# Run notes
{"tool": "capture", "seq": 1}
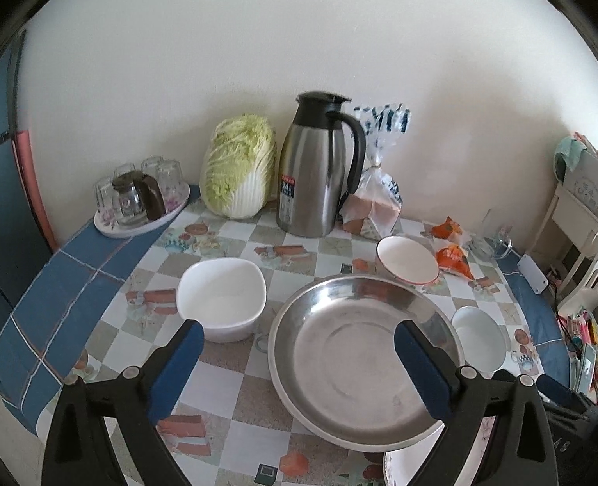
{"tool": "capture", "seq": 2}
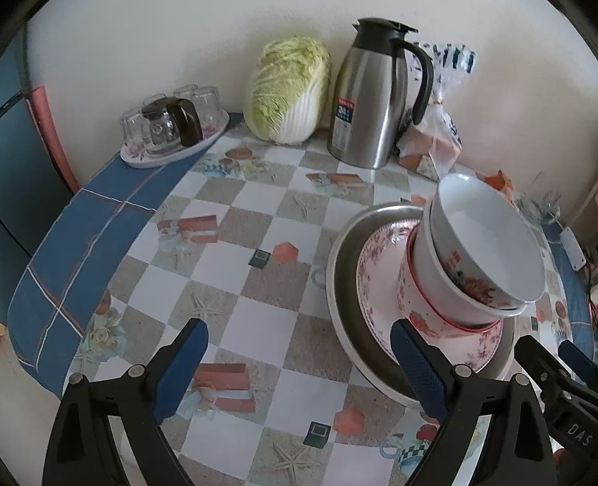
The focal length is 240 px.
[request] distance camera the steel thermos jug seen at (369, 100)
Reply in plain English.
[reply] Relative to the camera, the steel thermos jug seen at (369, 100) sits at a depth of 0.321 metres.
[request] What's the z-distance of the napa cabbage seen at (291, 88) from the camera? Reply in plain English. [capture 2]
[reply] Along the camera's viewing axis, the napa cabbage seen at (291, 88) is 0.326 metres out.
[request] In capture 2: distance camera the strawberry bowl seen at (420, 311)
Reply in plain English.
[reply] The picture puts the strawberry bowl seen at (420, 311) at a depth of 0.158 metres.
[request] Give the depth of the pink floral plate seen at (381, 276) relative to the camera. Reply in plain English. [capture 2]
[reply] In camera coordinates, the pink floral plate seen at (381, 276) has a depth of 0.234 metres.
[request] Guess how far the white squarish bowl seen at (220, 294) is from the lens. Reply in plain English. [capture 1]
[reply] Measured from the camera, the white squarish bowl seen at (220, 294) is 0.335 metres away.
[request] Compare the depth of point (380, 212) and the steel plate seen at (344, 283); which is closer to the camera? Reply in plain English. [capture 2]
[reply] Depth-wise, of point (380, 212) and the steel plate seen at (344, 283), the nearer is the steel plate seen at (344, 283).
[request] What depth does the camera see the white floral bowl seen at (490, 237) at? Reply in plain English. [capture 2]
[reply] The camera sees the white floral bowl seen at (490, 237) at a depth of 0.153 metres.
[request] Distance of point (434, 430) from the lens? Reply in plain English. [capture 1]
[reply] Point (434, 430) sits 0.147 metres from the camera.
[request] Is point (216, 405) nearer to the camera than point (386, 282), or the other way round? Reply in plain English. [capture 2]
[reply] For point (386, 282) versus point (216, 405), closer to the camera is point (216, 405).
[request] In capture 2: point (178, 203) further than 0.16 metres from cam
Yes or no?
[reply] yes
